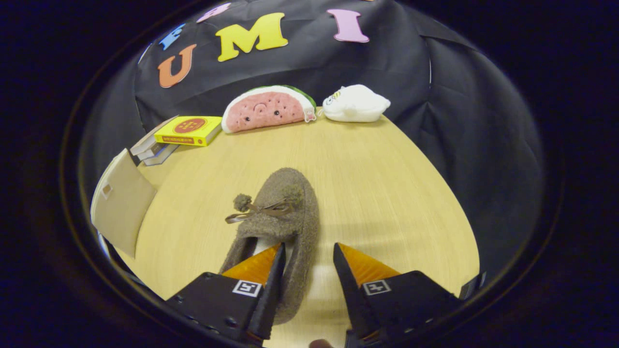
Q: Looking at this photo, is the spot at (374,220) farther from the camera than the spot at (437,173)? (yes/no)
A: No.
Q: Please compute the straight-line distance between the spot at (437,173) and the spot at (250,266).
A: 35.6 cm.
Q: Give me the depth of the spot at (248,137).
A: 43.6 cm.
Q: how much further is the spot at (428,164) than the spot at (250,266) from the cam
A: 18.7 cm.
